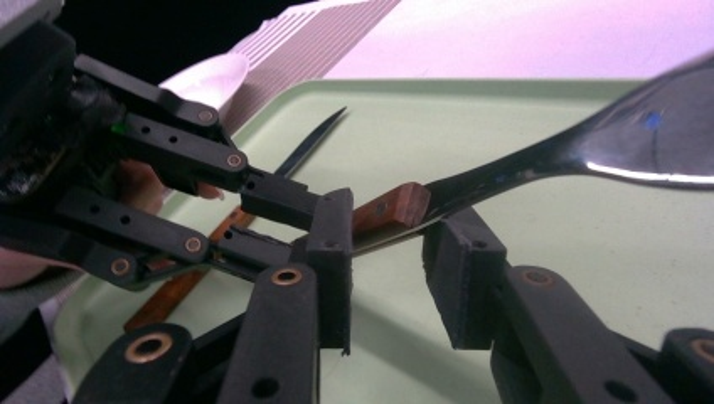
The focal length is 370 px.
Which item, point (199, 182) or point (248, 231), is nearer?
point (248, 231)

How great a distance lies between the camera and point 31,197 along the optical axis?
113 millimetres

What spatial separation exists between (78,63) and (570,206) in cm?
20.0

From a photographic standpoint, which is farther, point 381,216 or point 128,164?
point 128,164

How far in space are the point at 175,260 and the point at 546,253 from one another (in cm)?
13.9

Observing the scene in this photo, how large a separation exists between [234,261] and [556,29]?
258mm

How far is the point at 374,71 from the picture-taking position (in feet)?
1.051

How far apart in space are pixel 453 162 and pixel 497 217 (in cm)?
4.6

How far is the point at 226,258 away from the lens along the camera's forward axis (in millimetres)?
128

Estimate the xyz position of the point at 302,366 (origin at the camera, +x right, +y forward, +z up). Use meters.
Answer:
(-0.007, 0.049, -0.022)

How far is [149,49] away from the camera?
2.721 ft

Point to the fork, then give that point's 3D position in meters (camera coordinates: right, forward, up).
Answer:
(470, 180), at (0.021, 0.066, 0.004)

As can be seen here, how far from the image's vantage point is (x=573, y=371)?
0.154ft

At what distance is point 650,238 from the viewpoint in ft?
0.436

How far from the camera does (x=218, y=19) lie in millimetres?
865

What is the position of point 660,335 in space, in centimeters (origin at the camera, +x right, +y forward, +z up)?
(9.5, 11.3, -4.2)

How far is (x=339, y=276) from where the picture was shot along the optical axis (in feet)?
0.243

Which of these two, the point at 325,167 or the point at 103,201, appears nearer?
the point at 103,201
